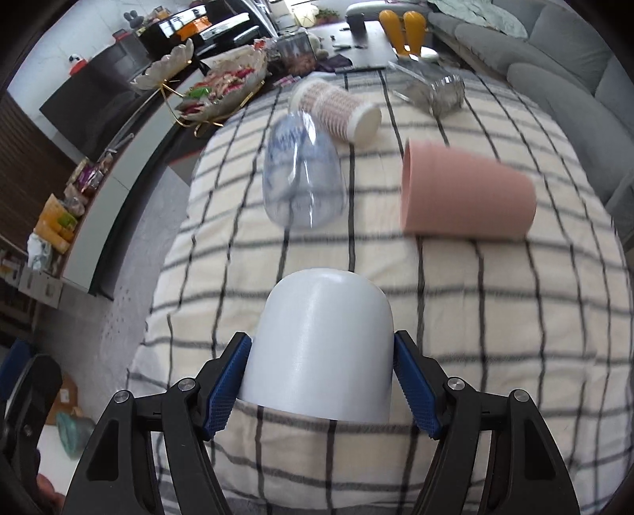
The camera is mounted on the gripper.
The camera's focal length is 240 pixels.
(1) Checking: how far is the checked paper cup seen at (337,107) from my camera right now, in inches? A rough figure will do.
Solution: 8
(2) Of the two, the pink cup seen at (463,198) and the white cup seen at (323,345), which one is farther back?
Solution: pink cup
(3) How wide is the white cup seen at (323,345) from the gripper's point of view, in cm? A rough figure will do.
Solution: 6
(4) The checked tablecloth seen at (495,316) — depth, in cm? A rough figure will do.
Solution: 15
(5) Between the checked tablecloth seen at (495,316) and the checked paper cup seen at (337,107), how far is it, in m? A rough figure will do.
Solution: 0.25
